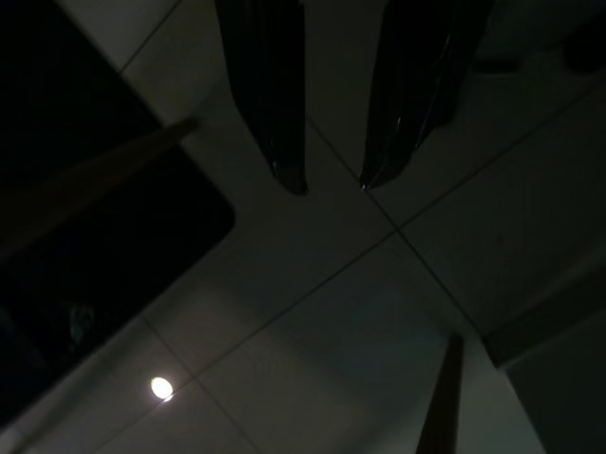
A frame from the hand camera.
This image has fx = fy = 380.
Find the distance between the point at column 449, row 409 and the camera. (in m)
Depth: 0.564m.

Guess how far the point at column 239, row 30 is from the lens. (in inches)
About 2.6in from the camera.

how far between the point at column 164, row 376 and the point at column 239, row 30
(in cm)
I'd say 105.5cm.

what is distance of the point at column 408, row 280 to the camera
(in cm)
Its depth is about 77.4cm.

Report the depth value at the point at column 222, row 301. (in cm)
87.8cm from the camera.

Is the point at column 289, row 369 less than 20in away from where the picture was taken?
nope

